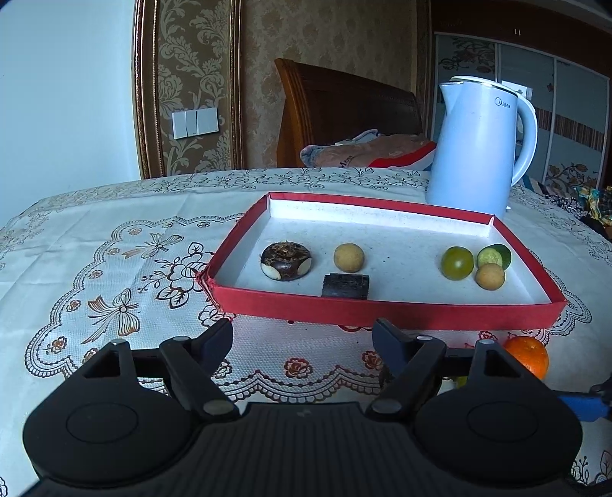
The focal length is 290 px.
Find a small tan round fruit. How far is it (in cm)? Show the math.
Pixel: (349, 257)
Edge pixels: (333, 258), (364, 258)
Size in the image = 364 − 333 = 31 px
Physical size ≈ 2.9 cm
Depth = focal length × physical size ÷ size in the image = 290 × 2.9 ÷ 31 = 27.1 cm
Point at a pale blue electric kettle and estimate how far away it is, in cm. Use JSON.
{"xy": [474, 171], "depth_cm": 36.8}
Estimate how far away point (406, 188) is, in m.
0.513
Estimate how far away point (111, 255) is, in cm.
29.1
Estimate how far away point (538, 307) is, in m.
0.178
